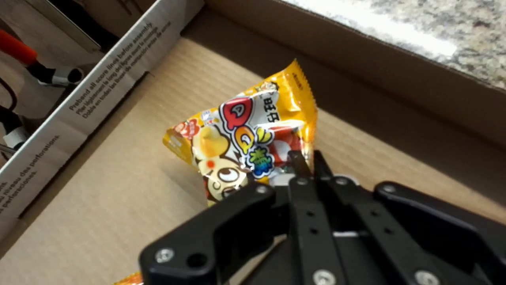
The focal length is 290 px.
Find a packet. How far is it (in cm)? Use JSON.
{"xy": [234, 141], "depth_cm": 15.8}
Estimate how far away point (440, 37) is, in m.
0.213
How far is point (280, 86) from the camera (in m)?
0.154
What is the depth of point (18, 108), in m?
1.416
